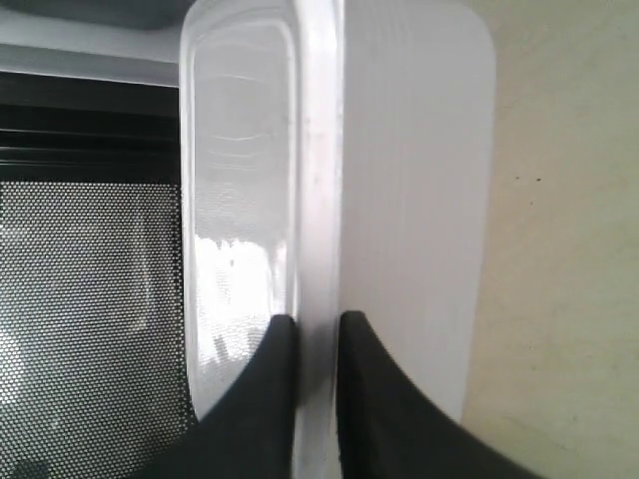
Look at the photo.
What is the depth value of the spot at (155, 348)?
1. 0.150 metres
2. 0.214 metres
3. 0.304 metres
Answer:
3
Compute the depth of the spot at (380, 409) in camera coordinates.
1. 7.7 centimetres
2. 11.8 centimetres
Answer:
1
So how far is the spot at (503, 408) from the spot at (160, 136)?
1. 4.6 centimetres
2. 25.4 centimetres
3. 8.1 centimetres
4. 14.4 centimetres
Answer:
2
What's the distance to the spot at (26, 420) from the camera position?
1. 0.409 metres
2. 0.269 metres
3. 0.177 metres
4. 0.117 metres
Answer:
2
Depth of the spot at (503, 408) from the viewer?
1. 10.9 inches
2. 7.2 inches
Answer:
2
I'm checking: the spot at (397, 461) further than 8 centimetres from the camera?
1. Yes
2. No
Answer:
2
